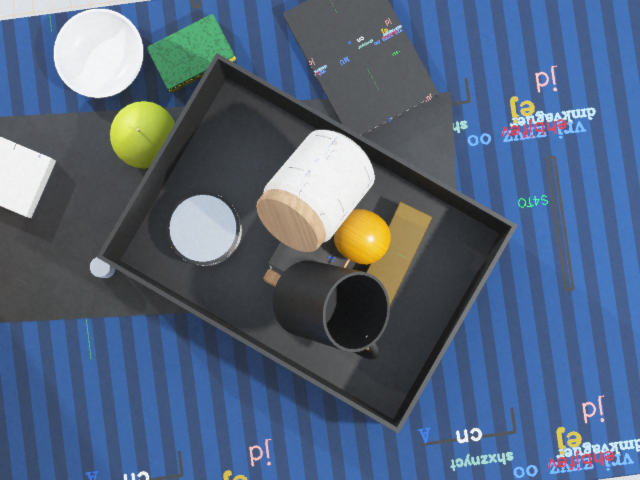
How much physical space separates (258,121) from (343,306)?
25.6cm

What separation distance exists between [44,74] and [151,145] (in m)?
0.180

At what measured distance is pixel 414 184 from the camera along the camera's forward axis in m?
1.551

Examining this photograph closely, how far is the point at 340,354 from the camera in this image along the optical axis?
5.067 feet

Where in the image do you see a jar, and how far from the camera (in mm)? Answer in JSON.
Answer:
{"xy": [315, 190], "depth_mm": 1367}

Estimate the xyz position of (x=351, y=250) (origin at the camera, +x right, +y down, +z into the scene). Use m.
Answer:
(0.034, 0.011, 1.420)

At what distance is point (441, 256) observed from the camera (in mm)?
1549

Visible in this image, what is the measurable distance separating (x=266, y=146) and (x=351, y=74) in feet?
0.430

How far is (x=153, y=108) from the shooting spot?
4.951 ft

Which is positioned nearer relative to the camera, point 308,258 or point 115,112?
point 308,258

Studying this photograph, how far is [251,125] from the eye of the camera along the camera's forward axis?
156.2 cm

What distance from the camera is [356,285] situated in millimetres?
1433

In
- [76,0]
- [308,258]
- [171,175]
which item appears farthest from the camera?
[76,0]

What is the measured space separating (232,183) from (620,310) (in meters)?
0.480

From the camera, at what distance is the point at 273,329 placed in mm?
1547

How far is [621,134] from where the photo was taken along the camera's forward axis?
1.557 m

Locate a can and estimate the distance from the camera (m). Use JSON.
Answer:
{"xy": [204, 229], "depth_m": 1.520}

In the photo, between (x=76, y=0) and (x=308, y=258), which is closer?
(x=308, y=258)

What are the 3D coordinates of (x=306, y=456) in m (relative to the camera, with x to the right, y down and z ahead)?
(-0.016, 0.253, 1.542)
